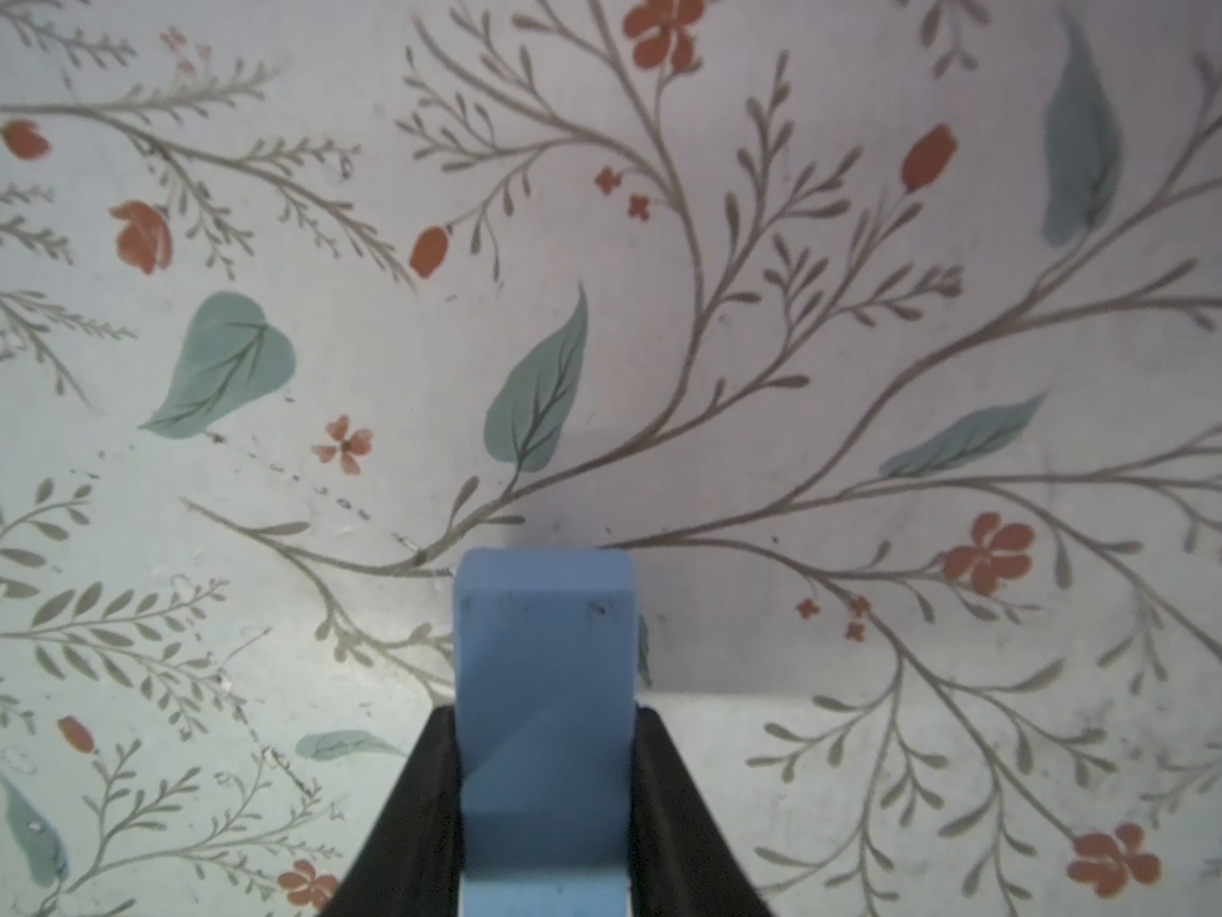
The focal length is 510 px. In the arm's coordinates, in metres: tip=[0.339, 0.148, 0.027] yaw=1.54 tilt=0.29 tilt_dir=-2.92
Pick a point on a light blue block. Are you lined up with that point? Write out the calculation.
Light blue block: pixel (544, 634)
Going straight down, the gripper lands at: (540, 739)
Gap right in the picture ≈ 0.001 m
Gap up in the picture ≈ 0.026 m
Picture right, in the arm's axes = (cos(yaw), sin(yaw)) = (cos(1.54), sin(1.54)) = (0.031, 1.000)
Picture up, in the arm's axes = (-sin(yaw), cos(yaw)) = (-1.000, 0.031)
Move = gap right × picture right + gap up × picture up = 0.001 × (0.031, 1.000) + 0.026 × (-1.000, 0.031) = (-0.026, 0.002) m
Goal = tip + move = (0.339, 0.148) + (-0.026, 0.002) = (0.313, 0.150) m
Length of the move = √((-0.026)² + 0.002²) = 0.026 m
Lined up (within 0.02 m)? 0.026 ≥ 0.02, so no
